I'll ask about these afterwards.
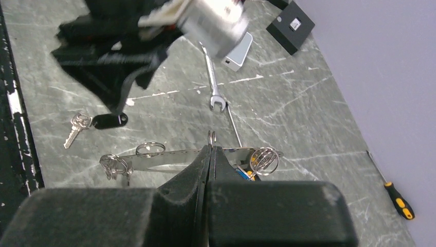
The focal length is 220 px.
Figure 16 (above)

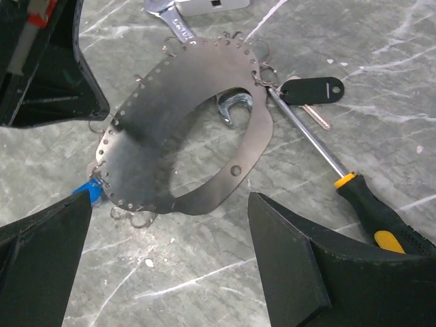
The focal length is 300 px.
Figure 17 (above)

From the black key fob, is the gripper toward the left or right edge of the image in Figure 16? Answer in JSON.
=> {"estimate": "right"}
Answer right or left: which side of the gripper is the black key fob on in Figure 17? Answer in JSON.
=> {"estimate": "right"}
